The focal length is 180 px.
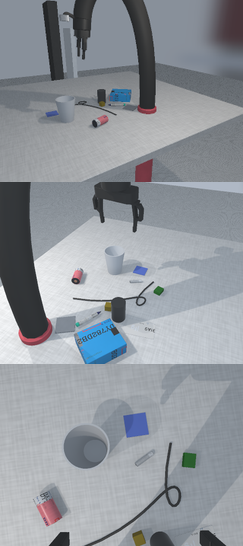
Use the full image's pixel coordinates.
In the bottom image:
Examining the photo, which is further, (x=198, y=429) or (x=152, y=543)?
(x=198, y=429)

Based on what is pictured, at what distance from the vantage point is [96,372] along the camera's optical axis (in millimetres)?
404

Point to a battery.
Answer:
[144, 458]

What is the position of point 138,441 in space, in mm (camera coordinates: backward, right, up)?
(-394, 36, 28)

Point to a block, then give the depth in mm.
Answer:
[188,460], 377 mm

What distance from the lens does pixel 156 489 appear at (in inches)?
15.27

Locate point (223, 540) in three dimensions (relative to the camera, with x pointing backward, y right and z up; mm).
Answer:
(-380, 219, -183)

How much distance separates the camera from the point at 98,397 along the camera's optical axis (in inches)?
15.78

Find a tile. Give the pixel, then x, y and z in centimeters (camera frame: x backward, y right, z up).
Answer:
(135, 425), at (-39.4, 3.2, 6.5)

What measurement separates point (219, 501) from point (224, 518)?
0.036 m

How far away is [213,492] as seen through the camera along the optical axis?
1.265 ft

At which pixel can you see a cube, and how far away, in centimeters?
(138, 538), 36.2 centimeters

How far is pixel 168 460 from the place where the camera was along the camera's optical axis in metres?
0.385

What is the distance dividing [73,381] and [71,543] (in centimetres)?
34.8

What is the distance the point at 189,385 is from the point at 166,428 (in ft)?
0.358

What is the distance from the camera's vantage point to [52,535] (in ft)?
1.268

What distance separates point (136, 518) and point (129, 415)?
22.0cm

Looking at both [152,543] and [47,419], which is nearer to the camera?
[152,543]

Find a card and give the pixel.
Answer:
(192, 538)

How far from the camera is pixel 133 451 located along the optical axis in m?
0.393

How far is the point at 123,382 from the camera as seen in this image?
0.402 meters
